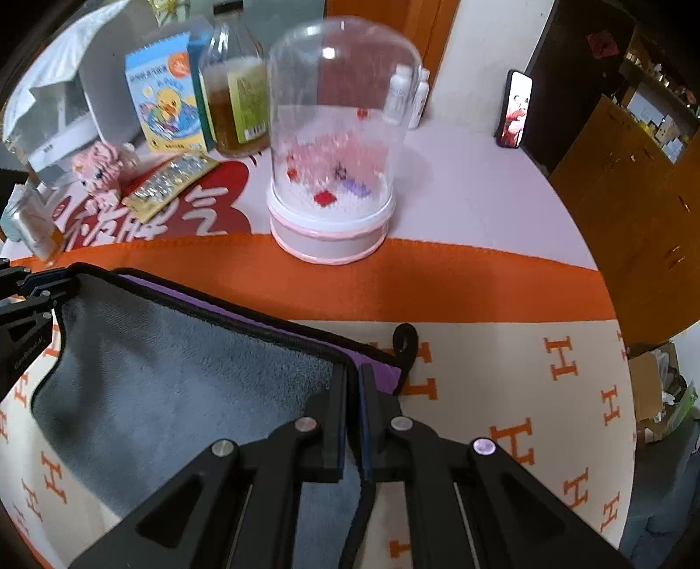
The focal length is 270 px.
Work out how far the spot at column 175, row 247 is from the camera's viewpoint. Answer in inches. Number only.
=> 8.1
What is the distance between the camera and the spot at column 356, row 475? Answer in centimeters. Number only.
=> 13.4
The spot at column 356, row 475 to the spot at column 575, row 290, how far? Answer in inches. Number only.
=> 12.4
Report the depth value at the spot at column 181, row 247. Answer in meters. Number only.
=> 0.205
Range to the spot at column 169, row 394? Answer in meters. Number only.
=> 0.144
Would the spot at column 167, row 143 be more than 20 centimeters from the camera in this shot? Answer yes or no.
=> yes
